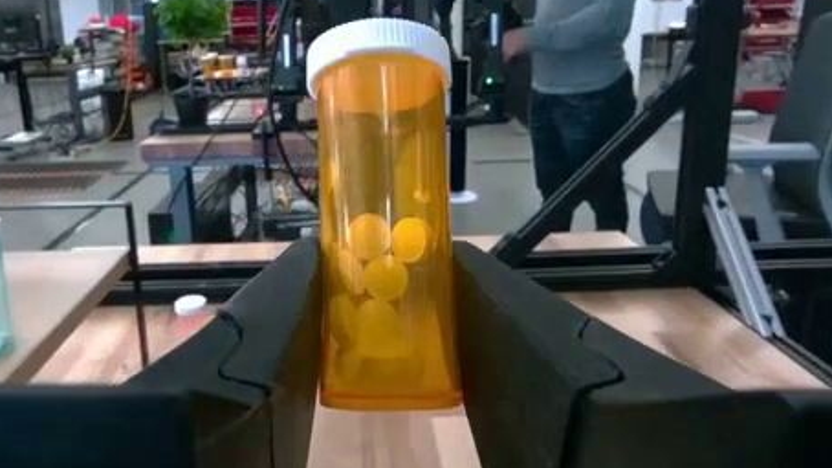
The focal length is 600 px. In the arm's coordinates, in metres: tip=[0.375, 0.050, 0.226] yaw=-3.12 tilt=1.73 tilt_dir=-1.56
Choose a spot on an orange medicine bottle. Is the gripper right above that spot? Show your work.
Orange medicine bottle: pixel (385, 226)
Where the gripper would land: (394, 270)
Error right in the picture ~ -0.002 m
Error up in the picture ~ -0.011 m, ignoring height (the point only appears above the landing spot because of the viewpoint)
Picture right, in the arm's axes = (cos(yaw), sin(yaw)) = (cos(-3.12), sin(-3.12)) = (-1.000, -0.022)
Picture up, in the arm's axes = (-sin(yaw), cos(yaw)) = (0.022, -1.000)
Move = error right * picture right + error up * picture up = -0.002 * (-1.000, -0.022) + (-0.011) * (0.022, -1.000) = (0.002, 0.011) m
Goal = tip + move = (0.375, 0.050) + (0.002, 0.011) = (0.377, 0.061) m
Length of the move = sqrt(0.002**2 + 0.011**2) = 0.011 m
Lined up (within 0.02 m)? 0.011 < 0.02, so yes
